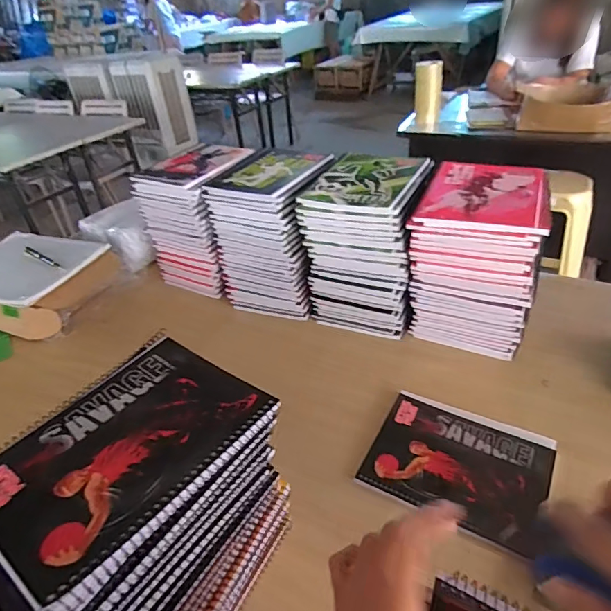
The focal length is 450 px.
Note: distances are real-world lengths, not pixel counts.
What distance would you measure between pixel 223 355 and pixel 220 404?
0.33 m

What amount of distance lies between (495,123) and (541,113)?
8.28 inches

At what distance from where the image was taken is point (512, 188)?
64.7cm

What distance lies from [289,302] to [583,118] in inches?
71.76

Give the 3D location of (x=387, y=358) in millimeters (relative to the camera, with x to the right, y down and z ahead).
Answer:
(132, 85, 732)

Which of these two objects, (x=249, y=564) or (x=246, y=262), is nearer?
(x=249, y=564)

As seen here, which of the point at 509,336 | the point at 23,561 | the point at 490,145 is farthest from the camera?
the point at 490,145

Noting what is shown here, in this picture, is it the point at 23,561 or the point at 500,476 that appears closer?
the point at 23,561

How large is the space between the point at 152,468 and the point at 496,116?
243.0cm

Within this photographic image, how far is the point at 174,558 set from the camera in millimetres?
327

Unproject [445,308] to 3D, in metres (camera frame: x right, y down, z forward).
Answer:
(0.216, 0.005, 0.702)

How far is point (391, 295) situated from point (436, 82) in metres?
1.93

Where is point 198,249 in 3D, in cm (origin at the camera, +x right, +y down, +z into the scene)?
(-20.5, -10.8, 85.9)

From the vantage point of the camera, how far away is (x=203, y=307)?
0.84m

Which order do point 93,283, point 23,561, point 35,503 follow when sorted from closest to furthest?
point 23,561
point 35,503
point 93,283

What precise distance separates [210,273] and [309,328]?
0.23 meters

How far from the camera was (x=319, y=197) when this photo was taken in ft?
2.25

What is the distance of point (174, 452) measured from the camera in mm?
331

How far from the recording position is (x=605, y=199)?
224.6cm

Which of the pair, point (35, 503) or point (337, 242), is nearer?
point (35, 503)

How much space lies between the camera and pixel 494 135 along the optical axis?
6.797 feet

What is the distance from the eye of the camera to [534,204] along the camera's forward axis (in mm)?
600

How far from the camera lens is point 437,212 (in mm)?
601
